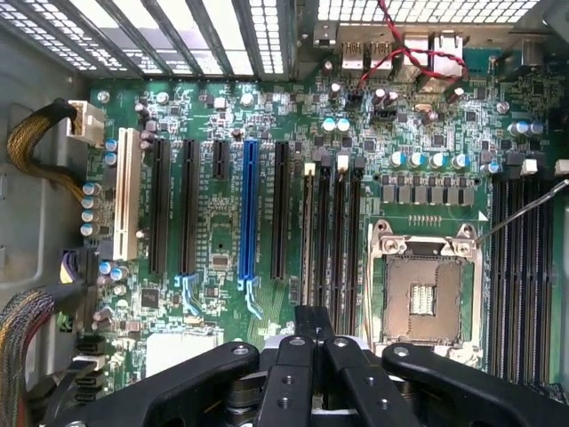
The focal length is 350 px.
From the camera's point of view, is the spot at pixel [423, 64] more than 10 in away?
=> No
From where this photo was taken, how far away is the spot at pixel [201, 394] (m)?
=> Depth: 0.090 m.
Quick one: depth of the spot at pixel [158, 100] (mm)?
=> Its depth is about 239 mm.
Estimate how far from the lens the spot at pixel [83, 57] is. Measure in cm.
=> It's 21.1 cm away.
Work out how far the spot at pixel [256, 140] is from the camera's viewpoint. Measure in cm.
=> Maybe 22.9 cm.
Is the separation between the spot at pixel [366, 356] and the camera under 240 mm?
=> Yes
